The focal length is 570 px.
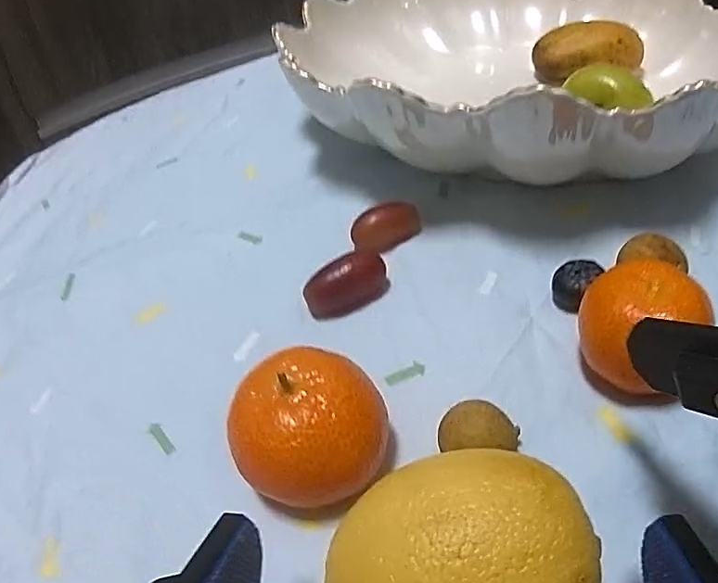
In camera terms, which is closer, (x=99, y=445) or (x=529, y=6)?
(x=99, y=445)

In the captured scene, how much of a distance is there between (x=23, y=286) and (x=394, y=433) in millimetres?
230

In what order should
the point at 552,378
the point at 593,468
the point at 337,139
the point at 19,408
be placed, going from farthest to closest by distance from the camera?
1. the point at 337,139
2. the point at 19,408
3. the point at 552,378
4. the point at 593,468

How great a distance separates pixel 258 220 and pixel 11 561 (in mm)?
190

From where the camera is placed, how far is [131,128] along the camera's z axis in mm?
407

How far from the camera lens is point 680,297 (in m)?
0.154

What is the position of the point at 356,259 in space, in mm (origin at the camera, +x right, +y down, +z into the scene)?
(-1, -13, 221)

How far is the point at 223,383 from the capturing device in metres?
0.206

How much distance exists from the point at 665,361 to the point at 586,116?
4.21 inches

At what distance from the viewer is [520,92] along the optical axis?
0.183m

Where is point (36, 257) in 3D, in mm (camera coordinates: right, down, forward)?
(-191, -26, 298)

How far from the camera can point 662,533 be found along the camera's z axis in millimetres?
90

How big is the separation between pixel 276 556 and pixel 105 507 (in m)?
0.068

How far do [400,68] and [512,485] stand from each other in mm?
323

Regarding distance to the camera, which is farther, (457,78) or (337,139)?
(457,78)

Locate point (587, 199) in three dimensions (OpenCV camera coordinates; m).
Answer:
(0.104, -0.045, 0.247)

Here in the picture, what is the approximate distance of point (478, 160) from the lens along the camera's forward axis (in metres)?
0.230

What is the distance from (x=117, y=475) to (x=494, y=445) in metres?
0.131

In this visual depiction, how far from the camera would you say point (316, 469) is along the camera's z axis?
14.5 cm

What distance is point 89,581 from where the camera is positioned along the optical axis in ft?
0.500

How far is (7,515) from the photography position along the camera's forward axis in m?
0.175

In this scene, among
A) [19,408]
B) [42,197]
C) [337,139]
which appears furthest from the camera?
[42,197]

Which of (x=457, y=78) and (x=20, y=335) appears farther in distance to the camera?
(x=457, y=78)
